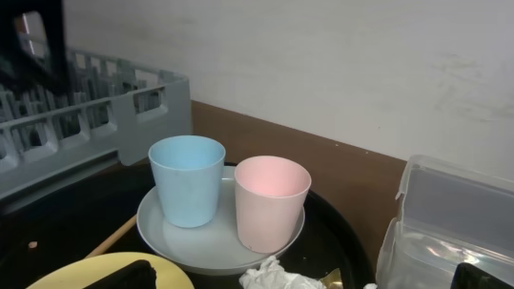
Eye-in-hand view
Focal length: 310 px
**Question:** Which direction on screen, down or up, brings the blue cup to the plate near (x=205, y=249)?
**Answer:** down

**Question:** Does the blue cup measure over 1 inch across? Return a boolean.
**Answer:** true

